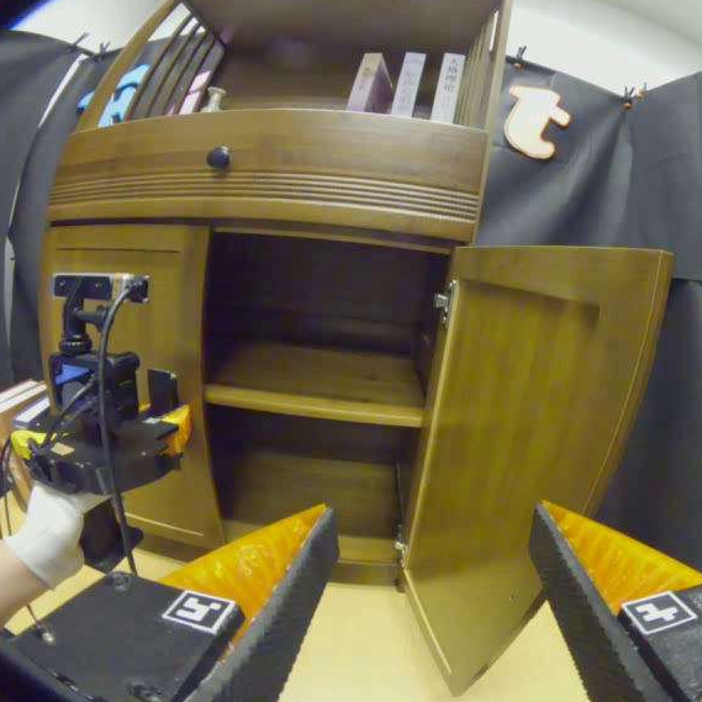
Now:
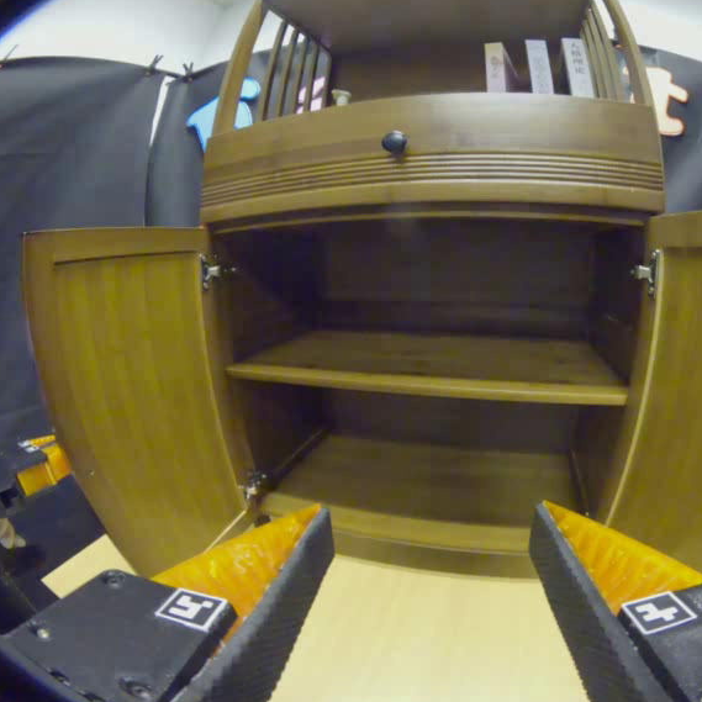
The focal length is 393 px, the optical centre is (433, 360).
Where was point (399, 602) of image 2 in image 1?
hidden
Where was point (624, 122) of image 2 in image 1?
[451, 149]
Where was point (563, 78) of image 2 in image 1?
[428, 94]
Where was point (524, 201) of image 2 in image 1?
[329, 225]
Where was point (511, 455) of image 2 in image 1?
[335, 464]
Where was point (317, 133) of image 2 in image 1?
[159, 141]
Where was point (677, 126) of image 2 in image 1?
[549, 150]
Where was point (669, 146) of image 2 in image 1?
[528, 170]
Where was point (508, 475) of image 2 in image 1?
[335, 485]
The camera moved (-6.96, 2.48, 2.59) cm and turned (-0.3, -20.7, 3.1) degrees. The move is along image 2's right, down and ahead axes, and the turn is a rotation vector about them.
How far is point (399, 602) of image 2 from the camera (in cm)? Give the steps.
In image 1: hidden, so can't triangulate
Estimated depth ≈ 48.8 cm
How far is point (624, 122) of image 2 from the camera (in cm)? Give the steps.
In image 1: (451, 149)
Lens distortion: too large to triangulate
Estimated depth ≈ 31.3 cm
